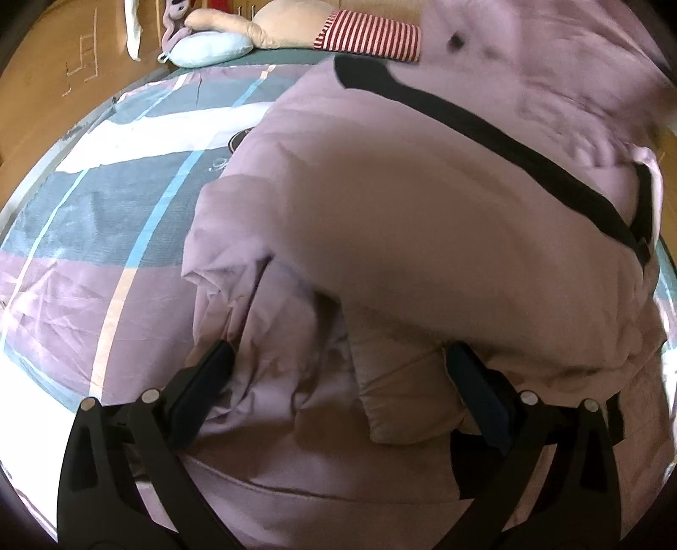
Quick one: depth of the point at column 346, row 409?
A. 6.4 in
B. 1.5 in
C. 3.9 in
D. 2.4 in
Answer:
C. 3.9 in
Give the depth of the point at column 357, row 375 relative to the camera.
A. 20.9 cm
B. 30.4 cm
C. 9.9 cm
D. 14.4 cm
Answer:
C. 9.9 cm
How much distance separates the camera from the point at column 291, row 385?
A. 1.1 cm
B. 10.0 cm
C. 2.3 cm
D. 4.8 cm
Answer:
B. 10.0 cm
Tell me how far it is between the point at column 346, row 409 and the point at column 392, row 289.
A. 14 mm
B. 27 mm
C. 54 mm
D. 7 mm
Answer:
C. 54 mm
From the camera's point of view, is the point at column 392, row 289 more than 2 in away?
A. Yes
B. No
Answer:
A. Yes
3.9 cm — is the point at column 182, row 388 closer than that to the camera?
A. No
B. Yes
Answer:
A. No
